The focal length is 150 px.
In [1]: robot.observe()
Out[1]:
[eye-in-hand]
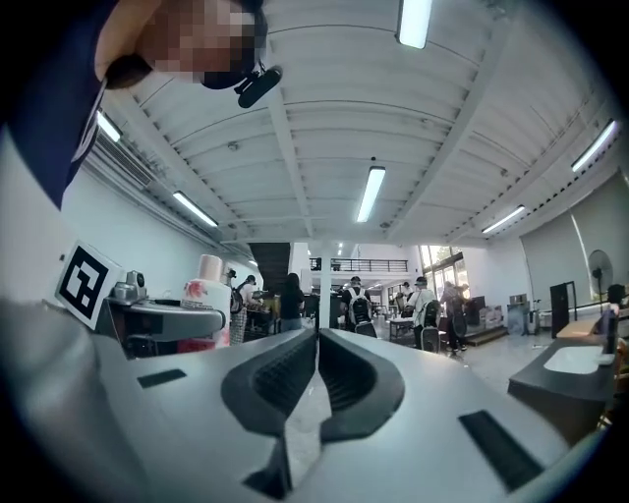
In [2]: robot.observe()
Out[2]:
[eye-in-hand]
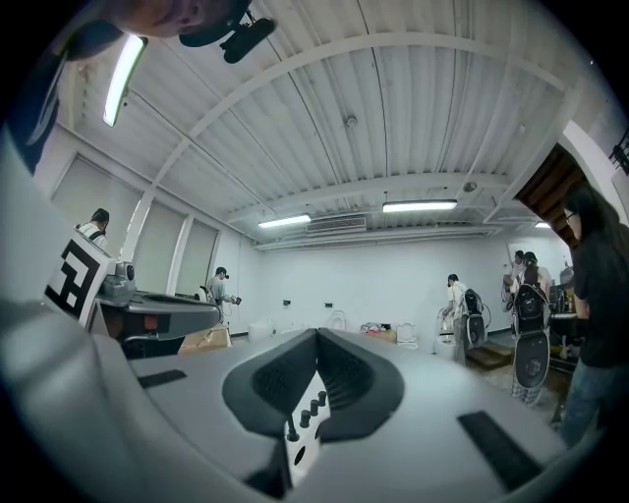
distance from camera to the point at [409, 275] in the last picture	3.01 meters.
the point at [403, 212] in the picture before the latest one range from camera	2.69 meters.
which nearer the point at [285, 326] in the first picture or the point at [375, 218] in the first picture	The point at [285, 326] in the first picture.
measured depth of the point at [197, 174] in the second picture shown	2.03 meters.
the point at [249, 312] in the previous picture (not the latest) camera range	3.18 meters.
